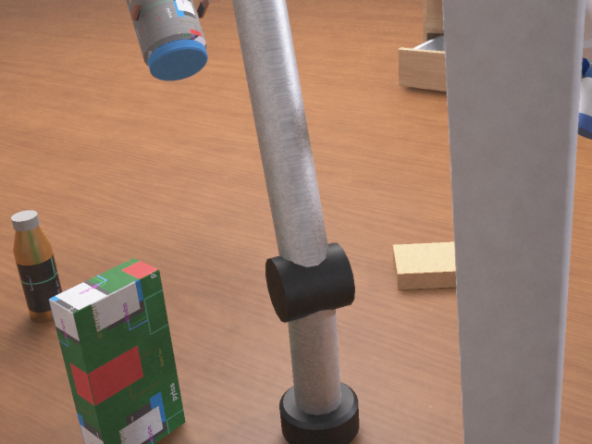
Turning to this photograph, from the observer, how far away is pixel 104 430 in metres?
0.702

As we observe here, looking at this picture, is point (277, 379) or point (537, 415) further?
point (277, 379)

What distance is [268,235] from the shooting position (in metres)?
1.133

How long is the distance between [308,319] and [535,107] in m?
0.414

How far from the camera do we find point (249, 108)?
5.494 feet

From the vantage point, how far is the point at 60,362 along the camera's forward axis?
2.912 ft

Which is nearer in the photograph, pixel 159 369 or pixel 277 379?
pixel 159 369

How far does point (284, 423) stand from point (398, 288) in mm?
296

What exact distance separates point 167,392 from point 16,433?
0.548 ft

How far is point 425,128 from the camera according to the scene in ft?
4.878

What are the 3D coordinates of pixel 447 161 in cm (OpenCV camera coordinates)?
(25.6, -10.3, 133.2)

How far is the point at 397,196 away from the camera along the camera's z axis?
1220 millimetres

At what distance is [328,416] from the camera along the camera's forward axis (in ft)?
2.356

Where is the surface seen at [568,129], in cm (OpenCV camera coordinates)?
(10.4, -3.6, 30.1)

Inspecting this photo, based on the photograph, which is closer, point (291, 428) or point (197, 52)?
point (291, 428)

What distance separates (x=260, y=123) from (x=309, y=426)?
27.7cm

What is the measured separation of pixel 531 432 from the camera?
1.303ft

